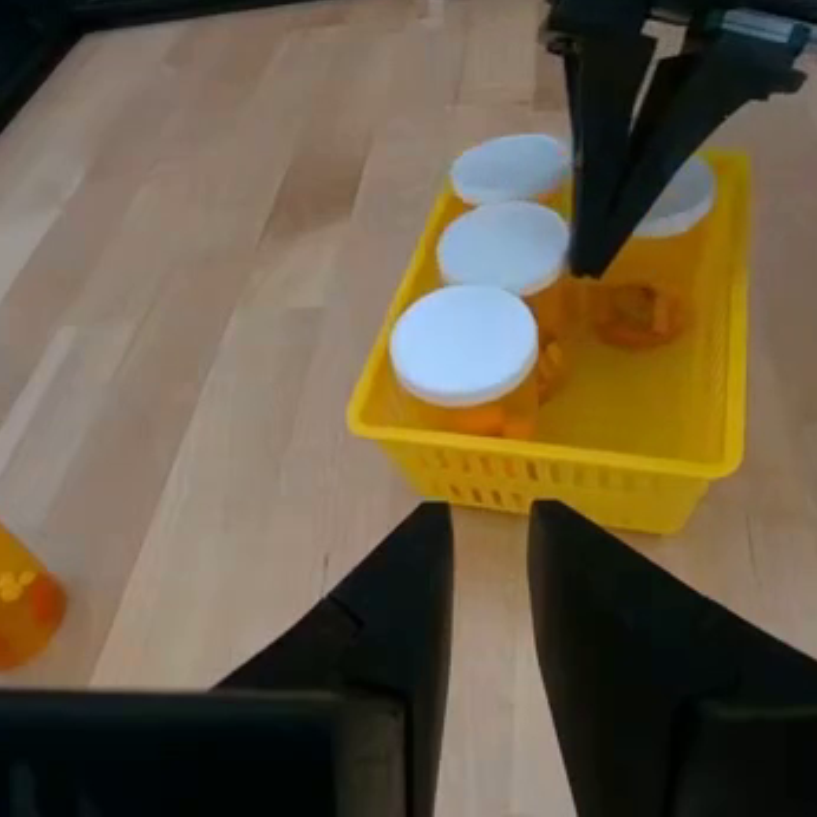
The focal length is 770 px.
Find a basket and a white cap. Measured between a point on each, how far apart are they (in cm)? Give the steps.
Basket: at (584, 461), depth ≈ 21.0 cm
White cap: at (463, 348), depth ≈ 22.8 cm
Gap across the image ≈ 4.5 cm
Depth gap = 22.8 − 21.0 = 1.8 cm
Distance = √(gap across the image² + depth gap²) = √(4.5² + 1.8²) = 4.8 cm
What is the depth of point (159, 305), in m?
0.373
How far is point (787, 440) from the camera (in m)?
0.263
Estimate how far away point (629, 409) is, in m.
0.282
